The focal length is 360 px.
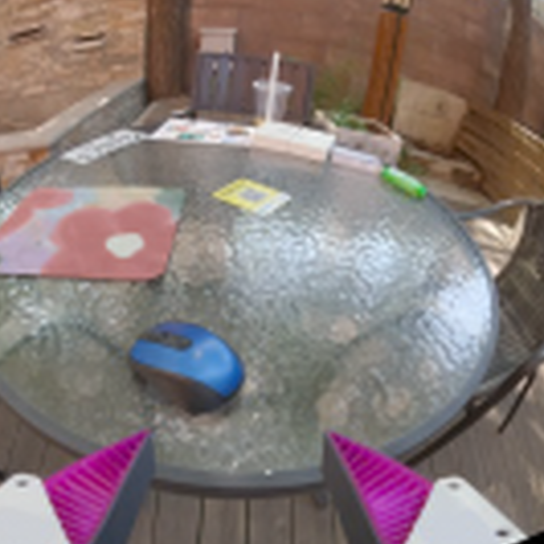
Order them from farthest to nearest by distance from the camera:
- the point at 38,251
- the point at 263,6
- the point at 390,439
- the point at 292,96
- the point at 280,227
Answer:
the point at 263,6 → the point at 292,96 → the point at 280,227 → the point at 38,251 → the point at 390,439

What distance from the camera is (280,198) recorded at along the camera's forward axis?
0.519 m

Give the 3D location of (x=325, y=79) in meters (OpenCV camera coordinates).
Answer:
(0.564, -1.920, 3.173)

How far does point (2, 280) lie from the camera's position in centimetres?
31.2

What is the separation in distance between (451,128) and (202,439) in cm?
404.1

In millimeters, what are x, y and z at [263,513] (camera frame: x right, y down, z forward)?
(-8, 625, 782)

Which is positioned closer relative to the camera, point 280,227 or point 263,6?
point 280,227

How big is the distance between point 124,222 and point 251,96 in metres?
1.117

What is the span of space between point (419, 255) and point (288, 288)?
8.42 inches

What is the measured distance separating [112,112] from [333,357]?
256.2 centimetres

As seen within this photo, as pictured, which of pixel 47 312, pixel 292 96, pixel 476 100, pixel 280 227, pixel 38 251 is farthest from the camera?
pixel 476 100

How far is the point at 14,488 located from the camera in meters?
0.073

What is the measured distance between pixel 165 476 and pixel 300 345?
0.530ft

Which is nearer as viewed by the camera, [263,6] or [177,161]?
[177,161]

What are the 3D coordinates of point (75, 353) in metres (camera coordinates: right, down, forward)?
(-0.165, 0.067, 0.264)

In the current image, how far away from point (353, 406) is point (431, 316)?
161 mm

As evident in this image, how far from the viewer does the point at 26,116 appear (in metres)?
2.858

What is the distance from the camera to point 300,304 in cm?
35.3

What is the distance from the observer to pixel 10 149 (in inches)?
55.92

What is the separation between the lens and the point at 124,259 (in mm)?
365

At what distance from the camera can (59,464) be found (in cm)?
77.3

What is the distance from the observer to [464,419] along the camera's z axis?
69.9cm

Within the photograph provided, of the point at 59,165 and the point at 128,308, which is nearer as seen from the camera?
the point at 128,308
